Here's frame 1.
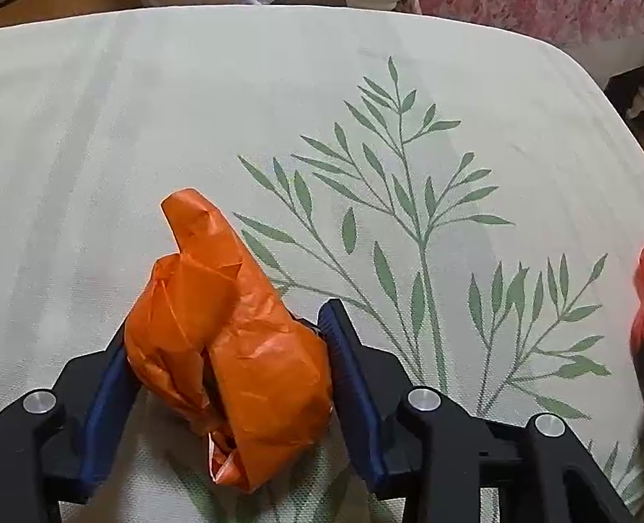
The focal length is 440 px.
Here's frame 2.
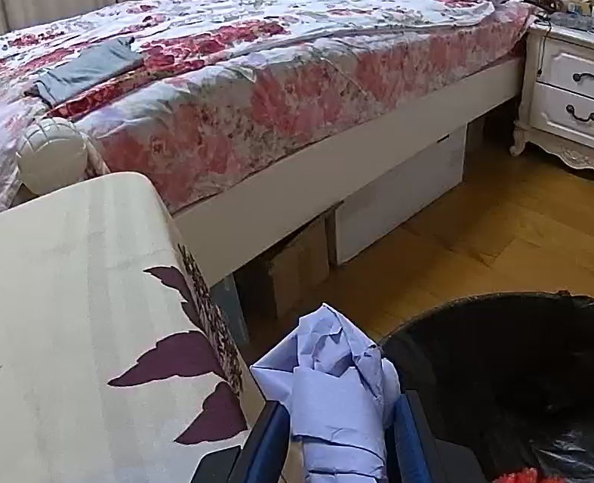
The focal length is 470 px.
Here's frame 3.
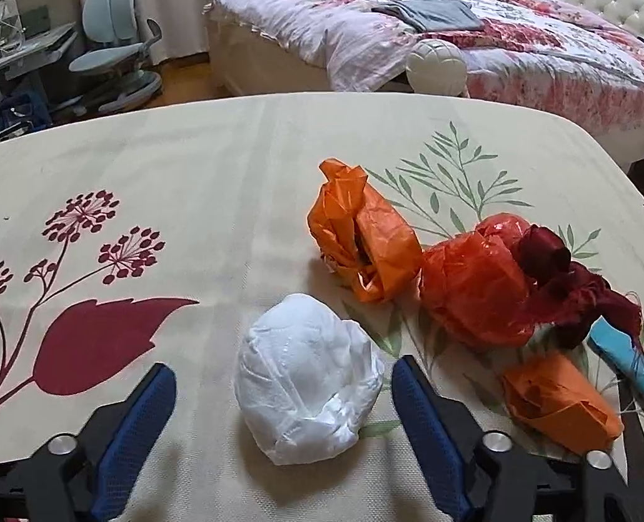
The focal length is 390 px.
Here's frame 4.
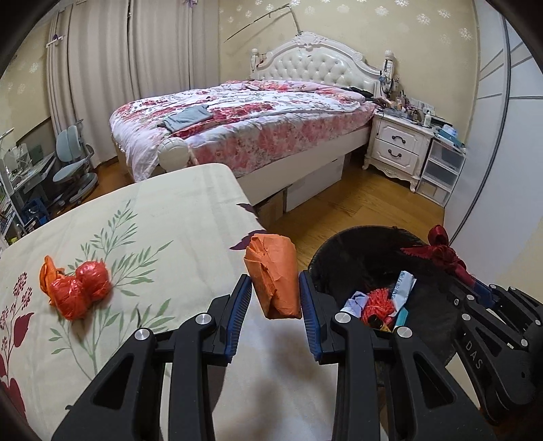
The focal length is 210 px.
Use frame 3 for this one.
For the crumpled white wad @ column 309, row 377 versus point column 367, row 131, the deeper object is point column 367, row 131.
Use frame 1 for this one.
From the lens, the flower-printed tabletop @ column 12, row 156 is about 5.9 in away.
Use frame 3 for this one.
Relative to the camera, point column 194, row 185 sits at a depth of 9.2 in.
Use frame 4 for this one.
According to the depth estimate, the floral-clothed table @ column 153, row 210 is 10.4 in from the camera.
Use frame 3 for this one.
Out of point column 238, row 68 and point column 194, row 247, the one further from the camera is point column 238, row 68.
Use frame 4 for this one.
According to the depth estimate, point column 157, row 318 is 6.0 in from the camera.
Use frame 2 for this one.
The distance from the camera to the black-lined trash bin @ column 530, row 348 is 12.1 in.
